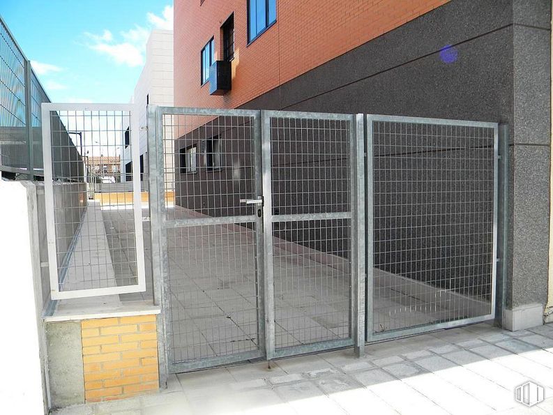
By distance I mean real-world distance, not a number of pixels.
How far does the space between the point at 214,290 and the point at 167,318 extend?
135 inches

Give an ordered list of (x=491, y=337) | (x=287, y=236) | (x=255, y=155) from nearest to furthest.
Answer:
(x=255, y=155) → (x=491, y=337) → (x=287, y=236)

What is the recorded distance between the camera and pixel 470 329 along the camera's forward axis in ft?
16.8

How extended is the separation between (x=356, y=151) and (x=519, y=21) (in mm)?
2426

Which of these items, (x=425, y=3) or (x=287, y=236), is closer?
(x=425, y=3)

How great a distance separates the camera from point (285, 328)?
5.20 metres

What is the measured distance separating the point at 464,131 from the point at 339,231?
10.3 feet

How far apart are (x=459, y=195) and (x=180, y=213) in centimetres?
335

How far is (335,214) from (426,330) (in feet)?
5.05

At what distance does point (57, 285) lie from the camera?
3465 mm

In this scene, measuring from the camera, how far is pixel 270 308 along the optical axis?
410 cm

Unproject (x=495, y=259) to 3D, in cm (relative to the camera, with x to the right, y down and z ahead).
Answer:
(238, 56, 509)

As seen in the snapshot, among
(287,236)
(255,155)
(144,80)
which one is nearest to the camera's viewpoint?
(255,155)

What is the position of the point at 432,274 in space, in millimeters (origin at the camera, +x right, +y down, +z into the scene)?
(2050, 883, 6160)

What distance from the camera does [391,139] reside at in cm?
698

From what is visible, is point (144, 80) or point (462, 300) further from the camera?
point (144, 80)

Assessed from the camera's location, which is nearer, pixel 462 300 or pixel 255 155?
pixel 255 155

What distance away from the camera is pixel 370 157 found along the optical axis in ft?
14.4

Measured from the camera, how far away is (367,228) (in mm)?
4484

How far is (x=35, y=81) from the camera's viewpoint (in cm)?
531

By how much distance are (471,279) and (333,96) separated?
4.50 m

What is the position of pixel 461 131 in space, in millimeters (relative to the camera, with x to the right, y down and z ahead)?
(2167, -892, 5480)

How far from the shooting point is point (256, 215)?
4.06 m
